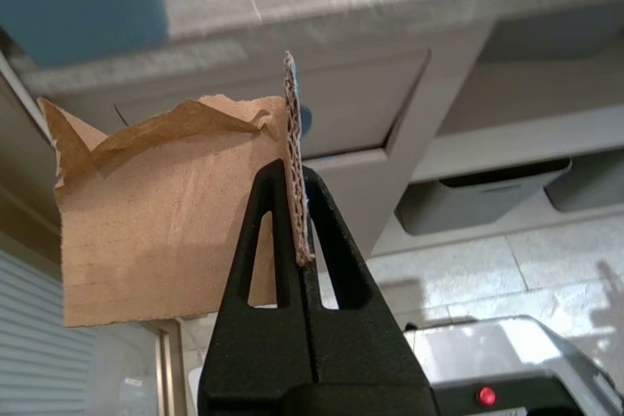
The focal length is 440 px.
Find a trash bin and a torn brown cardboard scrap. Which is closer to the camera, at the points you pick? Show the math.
Trash bin: at (460, 201), depth ~ 87.4 cm
Torn brown cardboard scrap: at (154, 185), depth ~ 15.1 cm
Compare the depths: 15.1 < 87.4
Closer: torn brown cardboard scrap
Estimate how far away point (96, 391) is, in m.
0.605
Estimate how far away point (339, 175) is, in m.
0.614
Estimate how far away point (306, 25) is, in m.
0.308
